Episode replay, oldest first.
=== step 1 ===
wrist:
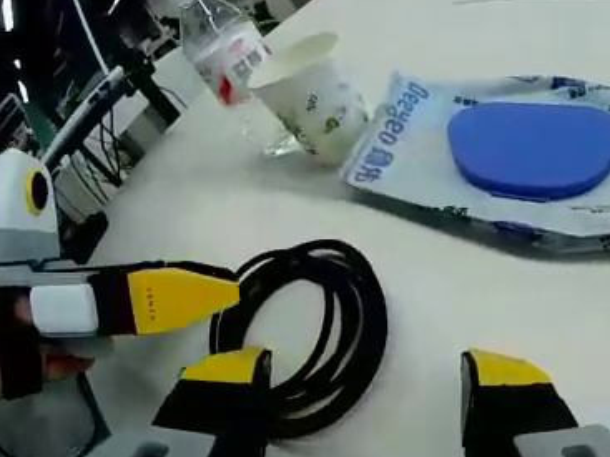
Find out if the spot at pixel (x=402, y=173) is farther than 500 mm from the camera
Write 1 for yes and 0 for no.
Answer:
0
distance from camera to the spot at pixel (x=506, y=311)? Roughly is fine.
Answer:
128 mm
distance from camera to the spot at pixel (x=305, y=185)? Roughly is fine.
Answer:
257 mm
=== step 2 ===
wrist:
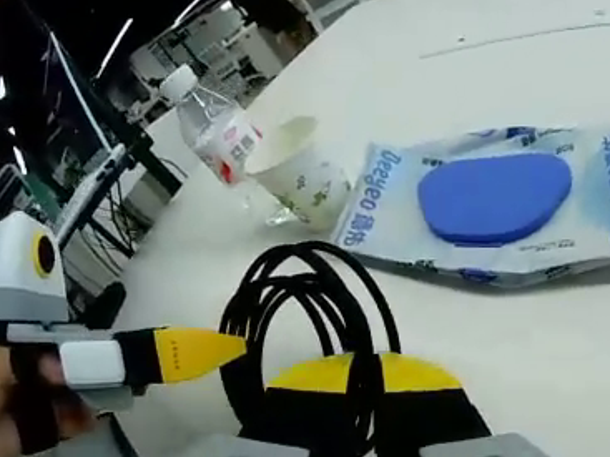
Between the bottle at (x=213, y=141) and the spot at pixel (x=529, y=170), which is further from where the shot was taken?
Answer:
the bottle at (x=213, y=141)
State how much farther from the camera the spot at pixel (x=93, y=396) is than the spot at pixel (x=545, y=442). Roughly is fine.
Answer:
29 mm
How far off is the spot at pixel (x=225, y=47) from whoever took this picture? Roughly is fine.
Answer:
4171 mm
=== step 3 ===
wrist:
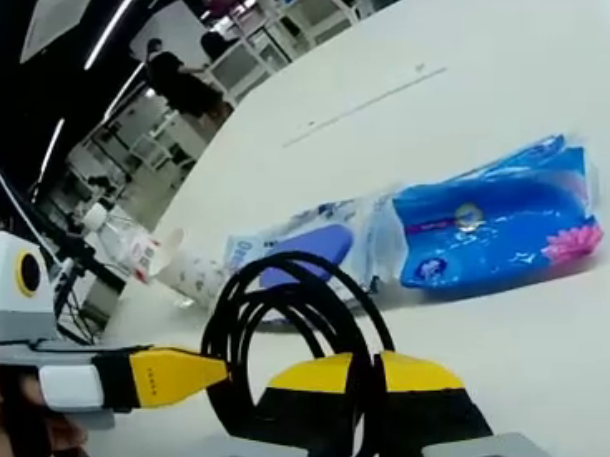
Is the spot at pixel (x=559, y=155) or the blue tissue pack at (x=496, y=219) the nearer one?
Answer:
the spot at pixel (x=559, y=155)
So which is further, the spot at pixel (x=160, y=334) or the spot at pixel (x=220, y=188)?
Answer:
the spot at pixel (x=220, y=188)
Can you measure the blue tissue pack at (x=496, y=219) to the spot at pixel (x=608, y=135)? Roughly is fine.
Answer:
117 mm
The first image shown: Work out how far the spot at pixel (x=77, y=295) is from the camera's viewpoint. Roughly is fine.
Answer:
127 mm
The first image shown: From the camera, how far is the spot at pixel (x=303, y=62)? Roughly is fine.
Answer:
231 mm
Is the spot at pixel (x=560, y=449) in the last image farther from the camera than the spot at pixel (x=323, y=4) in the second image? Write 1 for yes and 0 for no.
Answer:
0
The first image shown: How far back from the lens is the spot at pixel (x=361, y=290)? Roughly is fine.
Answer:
166 mm
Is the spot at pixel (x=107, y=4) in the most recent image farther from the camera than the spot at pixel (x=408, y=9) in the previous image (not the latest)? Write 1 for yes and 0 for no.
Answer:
1
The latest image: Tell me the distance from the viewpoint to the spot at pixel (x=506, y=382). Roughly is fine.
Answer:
148 mm
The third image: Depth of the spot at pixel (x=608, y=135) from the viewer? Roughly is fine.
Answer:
176 mm
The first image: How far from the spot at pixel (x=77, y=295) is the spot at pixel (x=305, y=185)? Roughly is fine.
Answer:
175 mm
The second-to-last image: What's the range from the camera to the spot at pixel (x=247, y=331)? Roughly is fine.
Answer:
179 mm
